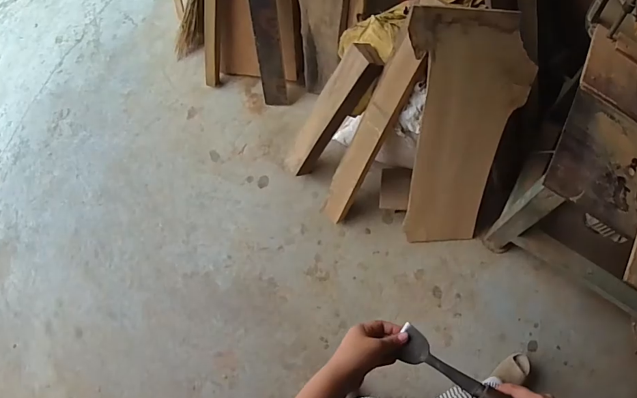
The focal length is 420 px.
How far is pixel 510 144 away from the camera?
134.7 cm

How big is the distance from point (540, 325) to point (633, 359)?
447mm

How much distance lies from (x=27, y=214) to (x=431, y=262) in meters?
1.87

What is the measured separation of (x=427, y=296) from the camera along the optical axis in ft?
4.52

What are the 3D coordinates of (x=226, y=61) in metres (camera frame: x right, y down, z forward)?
(-0.399, -0.597, 1.705)

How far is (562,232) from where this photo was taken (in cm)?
118.9

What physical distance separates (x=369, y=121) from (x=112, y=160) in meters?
1.18

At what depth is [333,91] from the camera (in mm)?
1226

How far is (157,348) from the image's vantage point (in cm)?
141.1

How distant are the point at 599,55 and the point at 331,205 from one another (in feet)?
3.15

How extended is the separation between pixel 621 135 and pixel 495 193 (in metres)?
0.67

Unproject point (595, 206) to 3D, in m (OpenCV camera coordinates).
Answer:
(0.508, -0.006, 0.658)

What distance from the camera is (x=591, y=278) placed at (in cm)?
116.4

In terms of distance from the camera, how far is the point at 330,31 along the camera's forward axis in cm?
137.4

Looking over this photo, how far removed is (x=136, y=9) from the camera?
79.87 inches

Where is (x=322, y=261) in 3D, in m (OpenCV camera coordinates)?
(0.013, 0.216, 1.454)

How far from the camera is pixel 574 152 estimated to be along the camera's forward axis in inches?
27.57

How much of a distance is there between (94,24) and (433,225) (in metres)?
2.14
